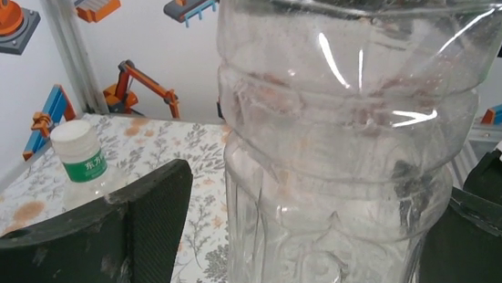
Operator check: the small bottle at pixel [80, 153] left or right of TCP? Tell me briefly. Left, judging by the image.
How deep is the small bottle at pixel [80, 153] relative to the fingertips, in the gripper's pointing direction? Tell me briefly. Estimated 12.8 centimeters.
